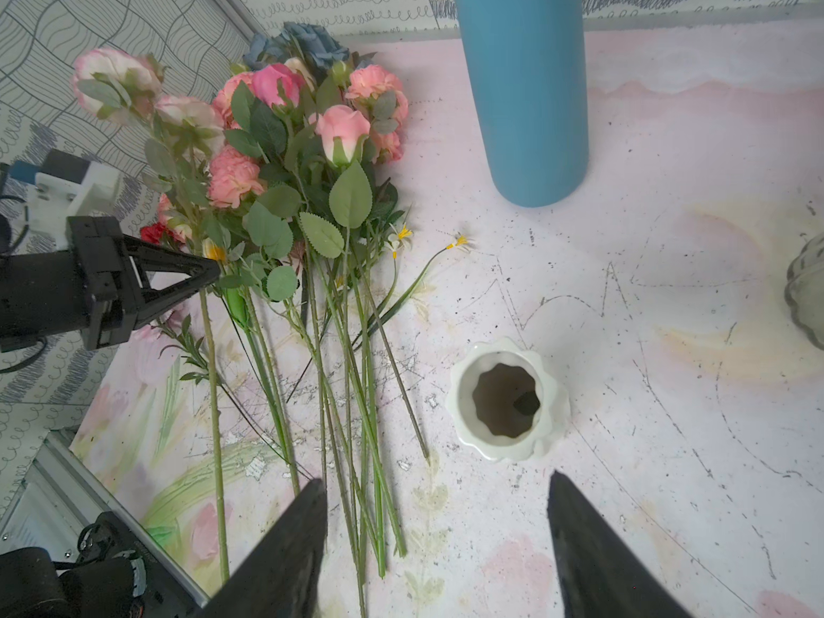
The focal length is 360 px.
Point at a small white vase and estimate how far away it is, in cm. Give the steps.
Location: (488, 354)
Edge pixels: (465, 444), (543, 364)
Span in pixels = √((543 - 465)² + (444 - 364)²) = 112 px
Physical span ≈ 4.9 cm
Depth = focal length · physical span / span in pixels = 360 · 4.9 / 112 = 15.8 cm
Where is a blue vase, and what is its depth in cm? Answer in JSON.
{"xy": [520, 23], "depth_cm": 21.3}
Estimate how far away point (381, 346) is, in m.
0.397
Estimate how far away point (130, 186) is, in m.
0.578
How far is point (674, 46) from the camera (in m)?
0.377
